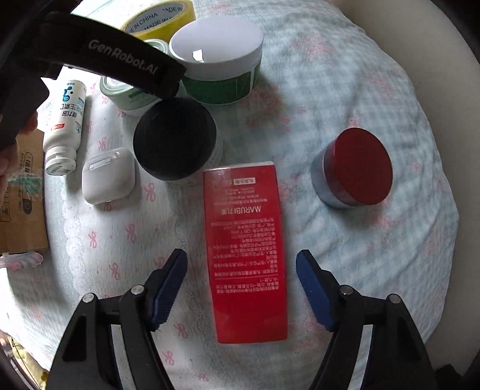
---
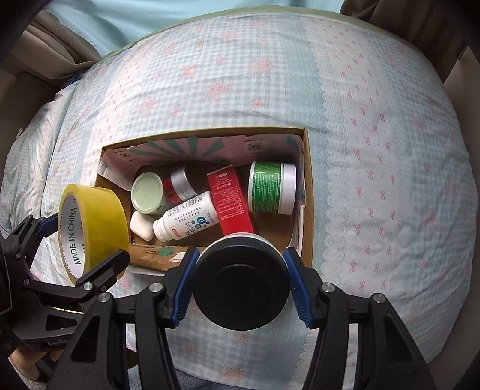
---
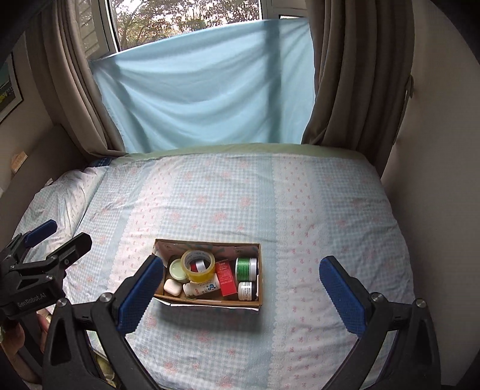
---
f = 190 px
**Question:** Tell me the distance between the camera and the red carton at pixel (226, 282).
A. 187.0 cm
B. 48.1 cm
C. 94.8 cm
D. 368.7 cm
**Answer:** B

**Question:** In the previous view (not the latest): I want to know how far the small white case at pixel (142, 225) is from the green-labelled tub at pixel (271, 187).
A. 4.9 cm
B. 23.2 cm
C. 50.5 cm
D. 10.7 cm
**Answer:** B

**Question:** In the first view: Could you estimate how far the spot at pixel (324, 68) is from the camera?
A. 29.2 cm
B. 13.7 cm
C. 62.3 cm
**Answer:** B

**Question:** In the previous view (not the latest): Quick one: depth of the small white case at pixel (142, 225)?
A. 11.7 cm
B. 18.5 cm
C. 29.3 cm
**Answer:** C

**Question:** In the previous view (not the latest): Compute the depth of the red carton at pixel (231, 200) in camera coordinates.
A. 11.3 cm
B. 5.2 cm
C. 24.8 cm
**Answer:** C

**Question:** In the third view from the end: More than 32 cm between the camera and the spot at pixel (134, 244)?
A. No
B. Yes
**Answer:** A

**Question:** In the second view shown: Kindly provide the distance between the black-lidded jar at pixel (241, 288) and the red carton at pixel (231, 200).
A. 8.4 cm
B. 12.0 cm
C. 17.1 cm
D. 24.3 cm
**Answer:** C

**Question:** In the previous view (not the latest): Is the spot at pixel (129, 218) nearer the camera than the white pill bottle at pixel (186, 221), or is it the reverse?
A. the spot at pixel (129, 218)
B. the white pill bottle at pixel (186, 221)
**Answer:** B

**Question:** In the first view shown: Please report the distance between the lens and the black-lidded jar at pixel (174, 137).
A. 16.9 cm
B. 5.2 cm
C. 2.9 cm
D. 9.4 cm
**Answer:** D

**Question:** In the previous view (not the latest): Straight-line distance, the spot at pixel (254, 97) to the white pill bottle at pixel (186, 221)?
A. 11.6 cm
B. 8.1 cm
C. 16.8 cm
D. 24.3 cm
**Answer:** D

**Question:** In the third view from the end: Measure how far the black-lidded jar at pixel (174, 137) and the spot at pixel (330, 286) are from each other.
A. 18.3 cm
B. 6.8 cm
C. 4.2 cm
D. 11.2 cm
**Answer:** D

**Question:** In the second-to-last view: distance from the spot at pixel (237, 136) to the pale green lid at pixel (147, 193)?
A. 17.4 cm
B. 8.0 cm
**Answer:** A

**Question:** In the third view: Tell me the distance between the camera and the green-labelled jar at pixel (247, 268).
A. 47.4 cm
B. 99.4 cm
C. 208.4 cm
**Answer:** A

